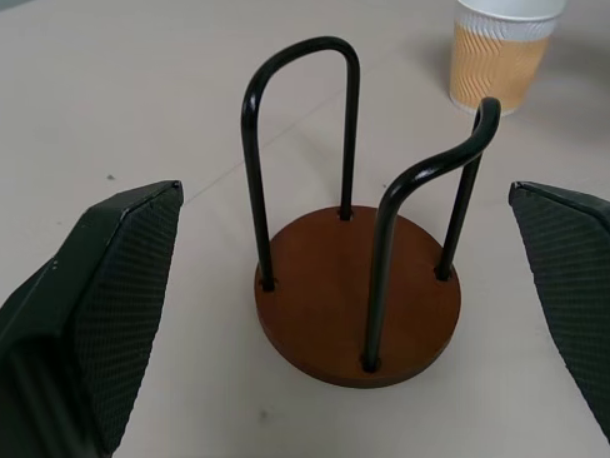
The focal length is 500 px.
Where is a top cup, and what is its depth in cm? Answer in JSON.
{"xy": [500, 58], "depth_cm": 33.1}
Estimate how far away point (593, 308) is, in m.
0.075
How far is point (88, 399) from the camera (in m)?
0.063
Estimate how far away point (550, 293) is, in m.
0.089
